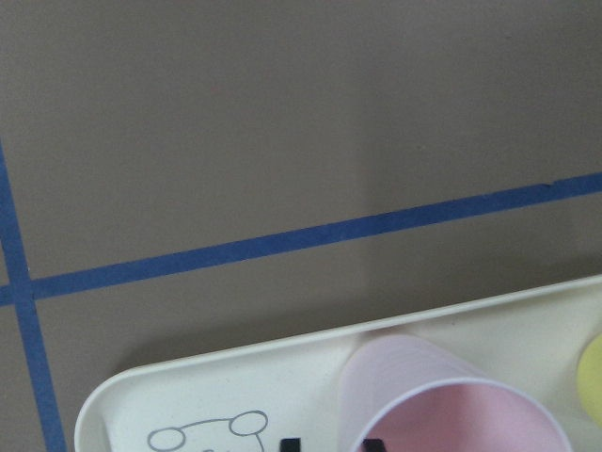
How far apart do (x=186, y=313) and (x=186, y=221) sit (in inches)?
1.77

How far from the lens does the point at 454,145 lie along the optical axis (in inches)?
8.53

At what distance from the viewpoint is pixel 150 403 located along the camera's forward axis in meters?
0.215

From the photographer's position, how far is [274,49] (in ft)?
0.694

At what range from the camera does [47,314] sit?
21.2 centimetres

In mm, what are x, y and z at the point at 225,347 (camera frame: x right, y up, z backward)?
(-38, -59, -216)

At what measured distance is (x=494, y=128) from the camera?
217mm

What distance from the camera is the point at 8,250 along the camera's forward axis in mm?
210

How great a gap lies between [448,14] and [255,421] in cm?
22.2

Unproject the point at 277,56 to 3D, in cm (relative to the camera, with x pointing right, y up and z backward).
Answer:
(-1.1, 8.3, -21.2)

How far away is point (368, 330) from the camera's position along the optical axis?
20.9 cm

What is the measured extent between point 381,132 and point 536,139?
0.078 metres

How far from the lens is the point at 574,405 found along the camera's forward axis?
223 millimetres

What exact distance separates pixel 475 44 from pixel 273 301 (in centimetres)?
16.1

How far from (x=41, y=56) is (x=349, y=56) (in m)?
0.147

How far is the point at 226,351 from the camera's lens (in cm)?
20.7

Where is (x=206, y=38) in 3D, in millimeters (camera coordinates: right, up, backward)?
(-46, 91, -210)

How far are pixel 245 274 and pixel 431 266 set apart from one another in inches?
3.65
